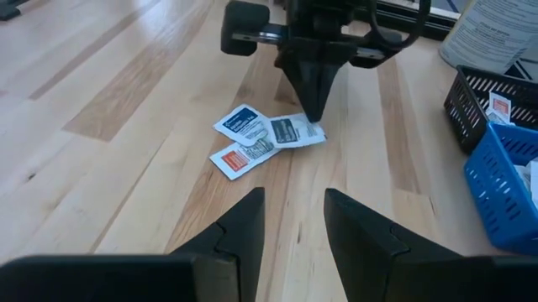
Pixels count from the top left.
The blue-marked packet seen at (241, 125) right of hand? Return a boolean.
False

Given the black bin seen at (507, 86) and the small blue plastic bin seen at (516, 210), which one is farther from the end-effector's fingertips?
The black bin.

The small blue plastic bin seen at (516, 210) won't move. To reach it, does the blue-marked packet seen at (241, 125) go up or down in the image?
Down.

